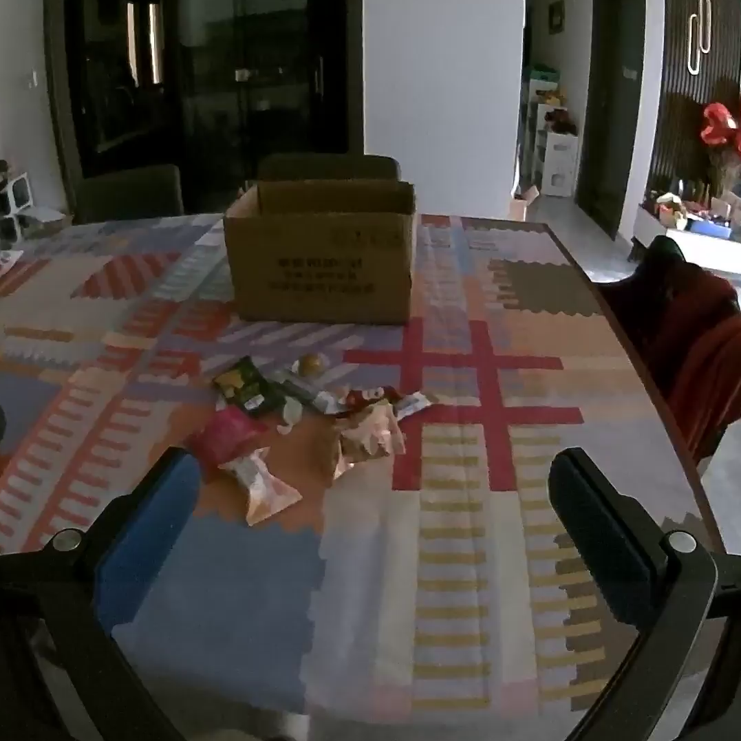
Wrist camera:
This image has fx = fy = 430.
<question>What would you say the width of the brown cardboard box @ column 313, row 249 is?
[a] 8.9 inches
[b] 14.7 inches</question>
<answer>a</answer>
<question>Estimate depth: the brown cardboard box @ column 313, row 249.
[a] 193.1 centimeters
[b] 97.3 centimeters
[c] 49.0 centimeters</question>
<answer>c</answer>
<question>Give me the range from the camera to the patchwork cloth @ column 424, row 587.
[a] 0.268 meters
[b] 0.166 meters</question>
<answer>a</answer>
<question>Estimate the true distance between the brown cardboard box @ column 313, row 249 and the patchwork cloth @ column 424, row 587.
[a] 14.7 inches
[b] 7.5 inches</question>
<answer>a</answer>
